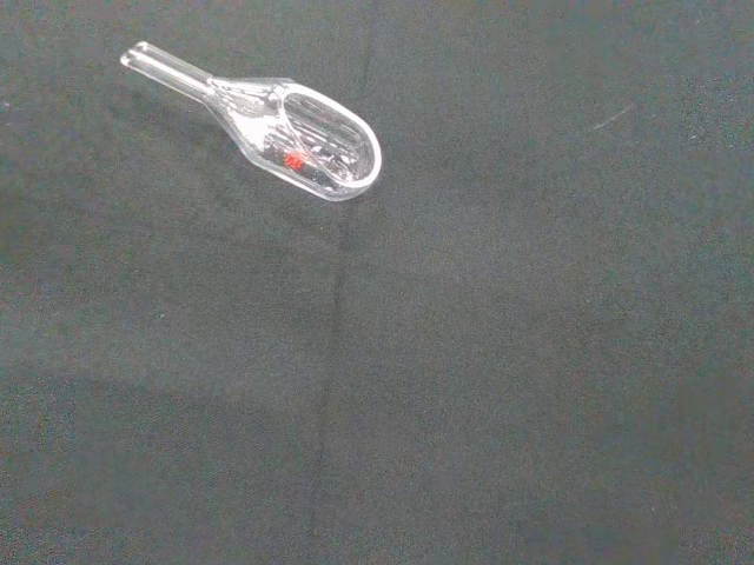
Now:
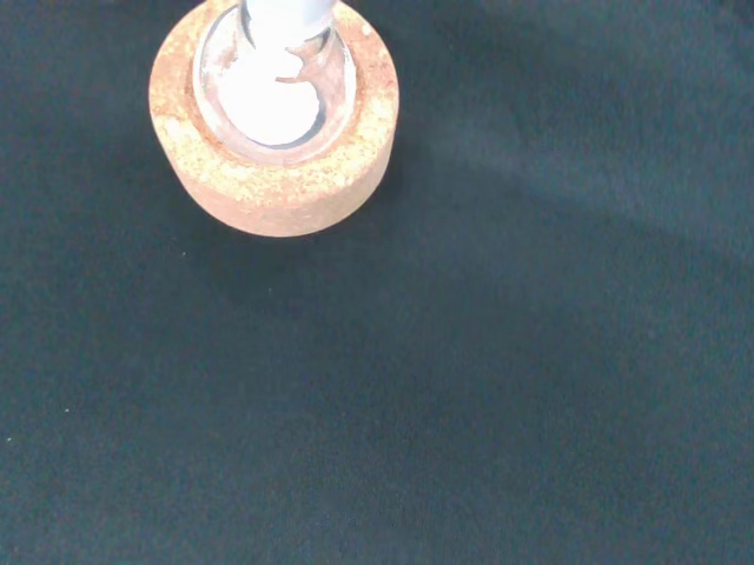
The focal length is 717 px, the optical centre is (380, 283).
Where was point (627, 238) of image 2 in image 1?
[91, 398]
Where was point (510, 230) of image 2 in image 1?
out of view
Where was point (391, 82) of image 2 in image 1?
out of view
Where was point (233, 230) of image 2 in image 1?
out of view
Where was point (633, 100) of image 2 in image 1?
[99, 249]
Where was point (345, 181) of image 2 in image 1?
out of view
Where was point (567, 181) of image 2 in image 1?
[18, 346]
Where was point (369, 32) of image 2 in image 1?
out of view
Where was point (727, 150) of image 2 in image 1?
[205, 288]
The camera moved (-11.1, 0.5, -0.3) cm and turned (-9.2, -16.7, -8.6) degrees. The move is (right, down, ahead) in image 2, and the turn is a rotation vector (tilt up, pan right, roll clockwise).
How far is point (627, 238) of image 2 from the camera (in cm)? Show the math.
Match in image 1: (91, 398)
Lens distortion: small
Without the rotation = (91, 398) rotated by (9.2, 16.7, 8.6) degrees = (311, 252)
Parallax in x = 311 − 627 = -316 px
Pixels from centre = 311 − 380 = -69 px
Depth = (focal length × move right − pixels from centre × move ahead) / parallax = (717 × (-11.1) − (-69) × (-0.3)) / (-316) = (-7958.7 − 20.7) / (-316) = -7979.4 / (-316) = 25.3 cm
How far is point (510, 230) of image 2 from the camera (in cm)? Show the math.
Match in image 1: out of view, so can't triangulate
Depth ≈ 25.5 cm
